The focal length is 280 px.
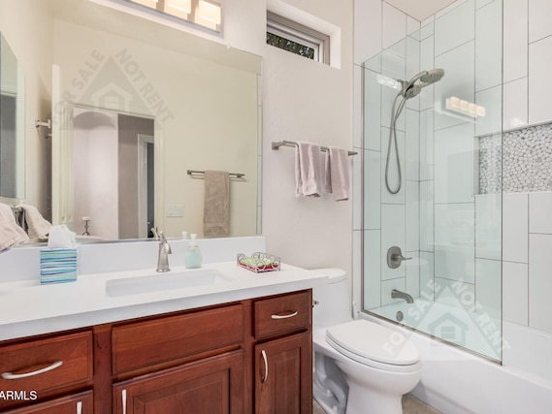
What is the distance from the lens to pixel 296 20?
1914 mm

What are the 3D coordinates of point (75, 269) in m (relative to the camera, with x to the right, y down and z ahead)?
(-0.77, 0.24, 1.09)

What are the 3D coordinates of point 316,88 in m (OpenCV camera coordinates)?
(0.27, -0.79, 1.89)

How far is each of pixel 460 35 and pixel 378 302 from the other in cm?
186

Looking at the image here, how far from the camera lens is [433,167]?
1.95m

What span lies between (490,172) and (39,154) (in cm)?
238

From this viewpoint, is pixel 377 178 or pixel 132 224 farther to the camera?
pixel 377 178

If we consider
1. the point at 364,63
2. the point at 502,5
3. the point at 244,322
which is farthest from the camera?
the point at 364,63

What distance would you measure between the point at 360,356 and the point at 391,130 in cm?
156

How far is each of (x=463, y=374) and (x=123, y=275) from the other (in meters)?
1.70

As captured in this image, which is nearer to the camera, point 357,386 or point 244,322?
point 244,322

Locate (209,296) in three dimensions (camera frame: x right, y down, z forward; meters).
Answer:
(-0.22, 0.30, 0.94)

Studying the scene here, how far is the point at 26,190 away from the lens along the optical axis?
114 centimetres

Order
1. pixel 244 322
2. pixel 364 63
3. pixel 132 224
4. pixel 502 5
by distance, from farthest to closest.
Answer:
1. pixel 364 63
2. pixel 502 5
3. pixel 132 224
4. pixel 244 322

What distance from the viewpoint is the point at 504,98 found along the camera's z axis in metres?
1.88

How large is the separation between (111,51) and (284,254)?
53.9 inches

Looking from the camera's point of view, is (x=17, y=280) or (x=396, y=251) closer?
(x=17, y=280)

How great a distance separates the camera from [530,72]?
1.75 meters

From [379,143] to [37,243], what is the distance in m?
2.08

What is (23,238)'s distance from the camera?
0.87m

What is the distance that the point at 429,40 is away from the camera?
193 centimetres

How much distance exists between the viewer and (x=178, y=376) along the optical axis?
0.89 metres

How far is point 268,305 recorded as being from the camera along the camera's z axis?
107 centimetres
